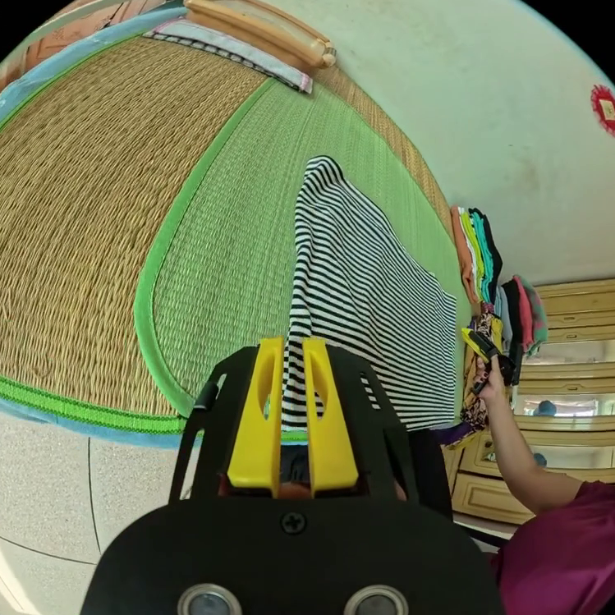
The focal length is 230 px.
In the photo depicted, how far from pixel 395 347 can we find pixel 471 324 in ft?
3.057

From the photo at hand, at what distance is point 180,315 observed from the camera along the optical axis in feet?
0.643

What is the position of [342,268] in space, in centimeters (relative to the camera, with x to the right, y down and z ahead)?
(5.4, -5.9, 35.1)

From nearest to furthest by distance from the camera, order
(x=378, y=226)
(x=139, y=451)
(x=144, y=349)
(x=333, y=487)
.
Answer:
(x=333, y=487), (x=144, y=349), (x=378, y=226), (x=139, y=451)

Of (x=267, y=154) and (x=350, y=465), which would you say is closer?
(x=350, y=465)

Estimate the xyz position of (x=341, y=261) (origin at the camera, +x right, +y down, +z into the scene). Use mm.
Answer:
(52, -71, 353)

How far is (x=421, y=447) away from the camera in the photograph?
1.513 ft

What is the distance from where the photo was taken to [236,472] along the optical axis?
0.054m

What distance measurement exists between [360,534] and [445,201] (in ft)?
4.723

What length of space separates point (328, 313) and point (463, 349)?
915mm

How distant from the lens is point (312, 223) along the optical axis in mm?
336

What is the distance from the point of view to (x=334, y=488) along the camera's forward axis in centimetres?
5.4

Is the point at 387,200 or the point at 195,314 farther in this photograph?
the point at 387,200

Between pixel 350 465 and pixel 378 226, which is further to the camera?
pixel 378 226

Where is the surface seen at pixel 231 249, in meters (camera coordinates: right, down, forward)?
(-0.083, -0.067, 0.249)

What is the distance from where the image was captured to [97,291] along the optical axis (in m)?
0.152

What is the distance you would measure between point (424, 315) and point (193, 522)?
619 mm

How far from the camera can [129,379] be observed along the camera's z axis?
6.19 inches

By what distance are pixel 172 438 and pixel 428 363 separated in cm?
58.1

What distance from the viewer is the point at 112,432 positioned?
14.3 cm

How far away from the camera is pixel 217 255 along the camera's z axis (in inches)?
9.22

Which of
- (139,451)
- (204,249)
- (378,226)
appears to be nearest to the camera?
(204,249)

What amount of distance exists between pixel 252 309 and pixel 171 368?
4.25 inches
